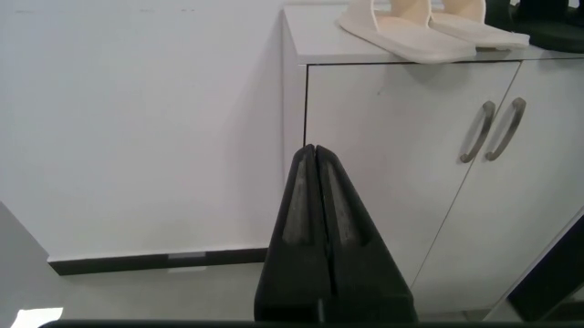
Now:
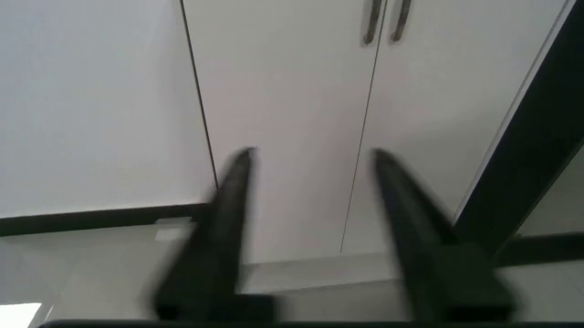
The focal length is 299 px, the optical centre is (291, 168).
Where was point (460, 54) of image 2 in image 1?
out of view
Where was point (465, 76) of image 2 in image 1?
out of view
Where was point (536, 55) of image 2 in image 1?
out of view
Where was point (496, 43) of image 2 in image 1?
out of view
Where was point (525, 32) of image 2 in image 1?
out of view
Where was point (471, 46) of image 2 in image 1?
out of view
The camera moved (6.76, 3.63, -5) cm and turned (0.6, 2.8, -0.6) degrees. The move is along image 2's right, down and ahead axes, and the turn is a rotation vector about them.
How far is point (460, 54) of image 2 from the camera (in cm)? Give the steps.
Match in image 1: out of view, so can't triangulate
Estimated depth ≈ 28.9 cm
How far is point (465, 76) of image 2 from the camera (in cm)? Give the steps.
Match in image 1: out of view, so can't triangulate
Estimated depth ≈ 30.5 cm
